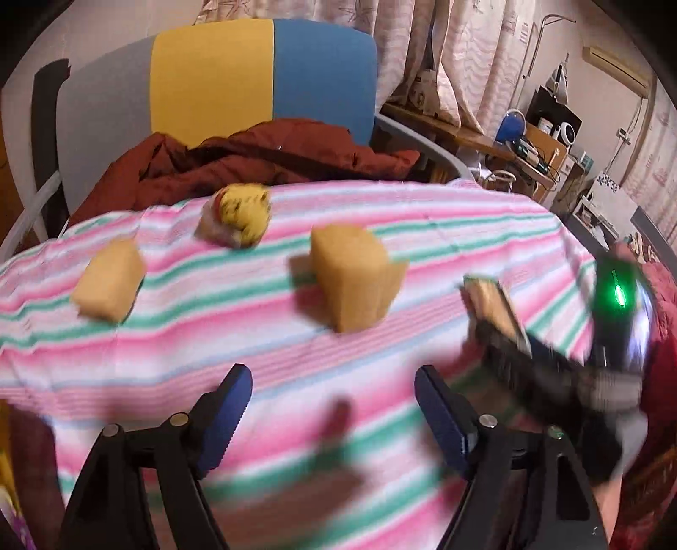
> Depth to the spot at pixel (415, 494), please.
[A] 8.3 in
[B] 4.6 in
B
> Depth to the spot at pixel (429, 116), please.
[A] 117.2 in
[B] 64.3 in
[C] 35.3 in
C
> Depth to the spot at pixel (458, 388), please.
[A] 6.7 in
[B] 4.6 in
A
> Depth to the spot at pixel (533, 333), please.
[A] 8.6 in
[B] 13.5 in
A
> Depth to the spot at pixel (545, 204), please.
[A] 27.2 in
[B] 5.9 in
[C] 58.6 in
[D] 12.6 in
C
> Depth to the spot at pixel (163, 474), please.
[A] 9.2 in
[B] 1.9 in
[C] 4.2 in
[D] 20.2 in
B
